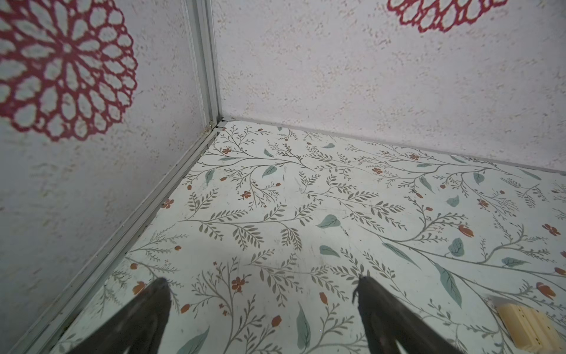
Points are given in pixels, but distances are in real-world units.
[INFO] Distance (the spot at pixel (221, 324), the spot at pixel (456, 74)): 49.0 centimetres.
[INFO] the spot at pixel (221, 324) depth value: 17.8 centimetres.
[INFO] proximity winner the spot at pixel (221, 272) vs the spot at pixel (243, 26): The spot at pixel (221, 272).
